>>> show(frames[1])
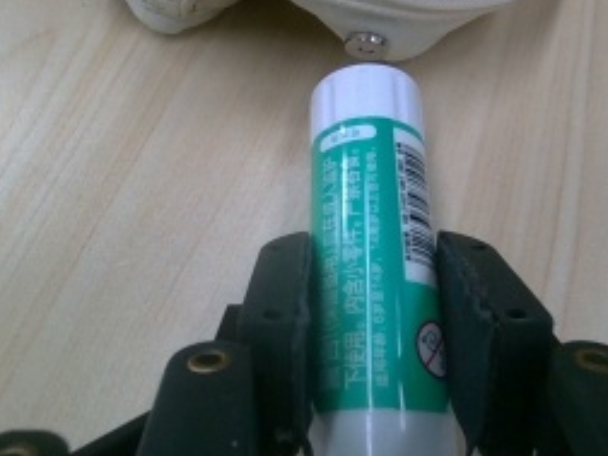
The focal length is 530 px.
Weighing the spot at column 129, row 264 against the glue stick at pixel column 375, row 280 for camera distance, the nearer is the glue stick at pixel column 375, row 280.
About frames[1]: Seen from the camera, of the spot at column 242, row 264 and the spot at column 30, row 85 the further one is the spot at column 30, row 85.
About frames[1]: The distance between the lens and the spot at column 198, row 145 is 14.0 cm.
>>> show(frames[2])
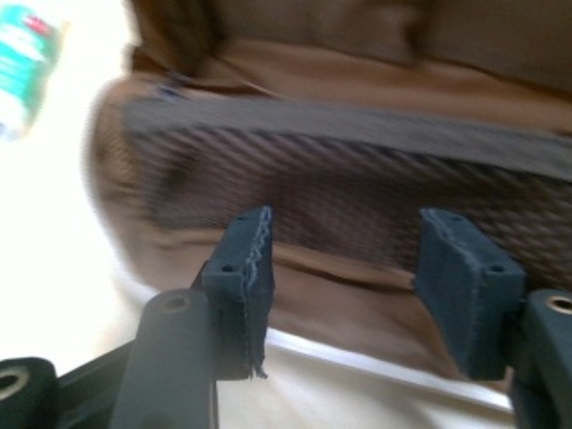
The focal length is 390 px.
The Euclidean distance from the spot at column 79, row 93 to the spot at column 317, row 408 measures 18.3 cm.
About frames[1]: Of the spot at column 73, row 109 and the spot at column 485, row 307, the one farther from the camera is the spot at column 73, row 109.
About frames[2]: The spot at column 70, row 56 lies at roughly 21.6 cm from the camera.
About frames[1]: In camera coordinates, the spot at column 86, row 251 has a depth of 12.9 cm.
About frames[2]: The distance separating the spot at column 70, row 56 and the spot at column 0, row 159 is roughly 7.0 cm.
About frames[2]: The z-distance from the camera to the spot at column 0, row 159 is 18.2 cm.
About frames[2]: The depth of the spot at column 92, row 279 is 14.6 cm.
